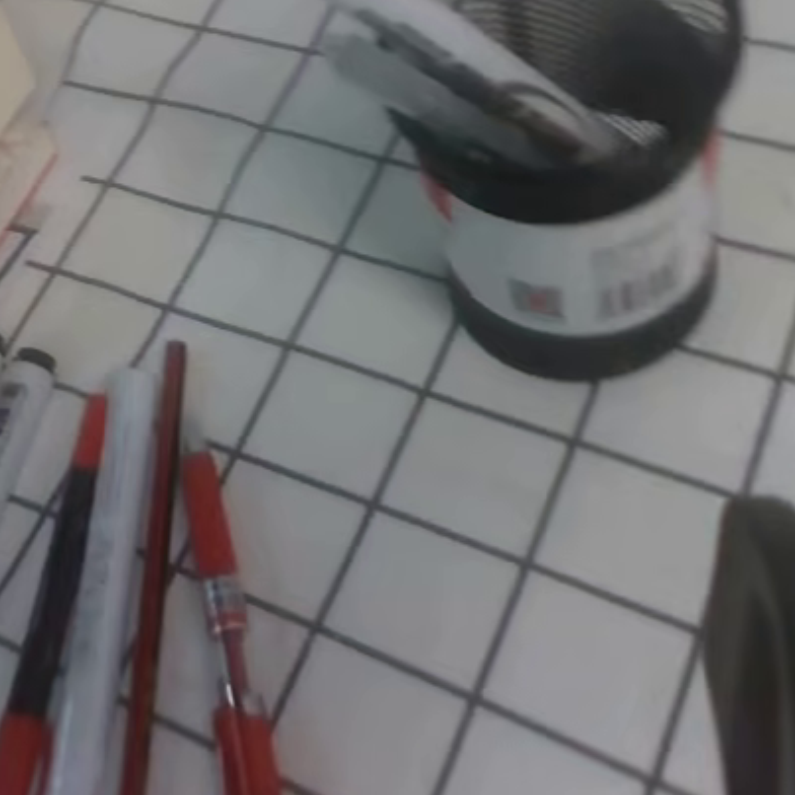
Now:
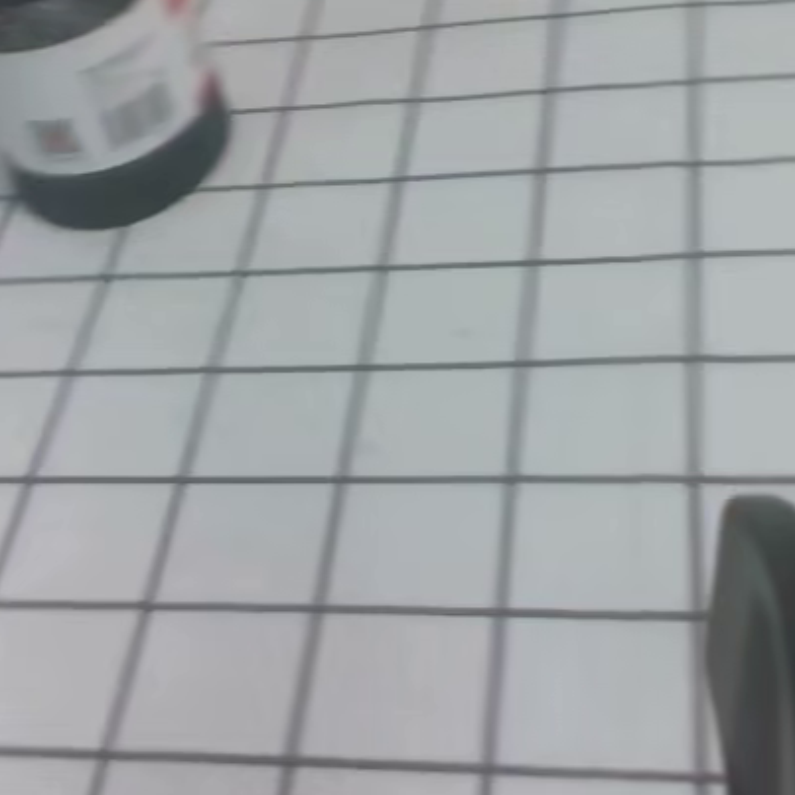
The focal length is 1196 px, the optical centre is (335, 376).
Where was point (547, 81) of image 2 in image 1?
out of view
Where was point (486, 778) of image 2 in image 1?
out of view
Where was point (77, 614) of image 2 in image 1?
out of view
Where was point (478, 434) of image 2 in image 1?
out of view
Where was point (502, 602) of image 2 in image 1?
out of view
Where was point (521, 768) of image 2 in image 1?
out of view
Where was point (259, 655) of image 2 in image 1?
out of view
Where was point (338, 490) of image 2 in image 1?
out of view
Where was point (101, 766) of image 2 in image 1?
out of view
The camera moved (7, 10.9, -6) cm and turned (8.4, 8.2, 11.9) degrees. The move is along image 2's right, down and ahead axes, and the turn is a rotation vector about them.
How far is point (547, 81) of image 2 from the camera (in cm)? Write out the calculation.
In image 1: out of view, so can't triangulate
Depth ≈ 37.5 cm
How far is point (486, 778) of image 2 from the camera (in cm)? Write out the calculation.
In image 1: out of view, so can't triangulate
Depth ≈ 25.0 cm
